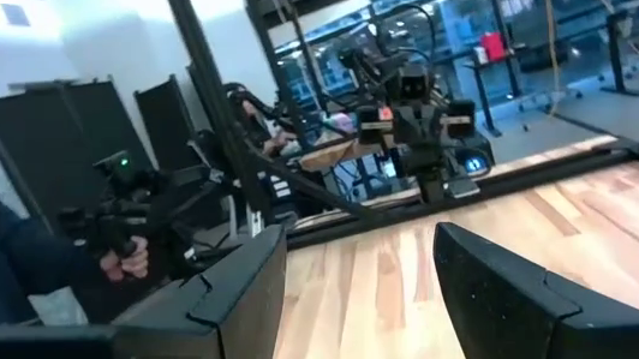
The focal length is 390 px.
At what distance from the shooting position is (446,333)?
45.4 cm

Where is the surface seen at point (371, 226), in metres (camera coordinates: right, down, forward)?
(0.110, 0.098, 0.818)

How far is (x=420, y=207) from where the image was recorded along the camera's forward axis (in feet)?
2.61

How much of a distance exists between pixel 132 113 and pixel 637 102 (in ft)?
15.95

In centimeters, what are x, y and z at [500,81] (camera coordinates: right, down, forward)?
(194.1, -105.7, 411.2)

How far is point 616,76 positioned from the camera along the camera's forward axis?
160.68 inches

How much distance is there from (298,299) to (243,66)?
12.048 feet

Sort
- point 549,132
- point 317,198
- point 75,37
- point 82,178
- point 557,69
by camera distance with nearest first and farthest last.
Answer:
point 317,198 → point 82,178 → point 549,132 → point 75,37 → point 557,69

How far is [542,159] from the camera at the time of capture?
0.82m

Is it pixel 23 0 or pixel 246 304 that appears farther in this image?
pixel 23 0

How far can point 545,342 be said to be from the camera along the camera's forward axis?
0.195 feet

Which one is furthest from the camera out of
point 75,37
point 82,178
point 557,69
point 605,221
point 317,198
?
point 557,69

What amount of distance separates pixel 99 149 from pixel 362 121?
3.30 meters

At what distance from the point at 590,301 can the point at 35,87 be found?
367.8 centimetres

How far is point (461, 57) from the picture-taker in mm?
4083

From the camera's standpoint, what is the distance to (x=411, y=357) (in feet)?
1.44

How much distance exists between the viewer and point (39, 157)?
2739 millimetres

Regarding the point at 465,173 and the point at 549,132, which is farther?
the point at 549,132

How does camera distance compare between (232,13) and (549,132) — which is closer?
(549,132)

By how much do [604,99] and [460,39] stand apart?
1.64 m

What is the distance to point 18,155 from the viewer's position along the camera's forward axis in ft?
8.53

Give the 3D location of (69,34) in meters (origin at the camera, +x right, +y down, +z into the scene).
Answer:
(-2.349, -1.365, 3.707)

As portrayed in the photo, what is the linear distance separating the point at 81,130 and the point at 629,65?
17.797ft
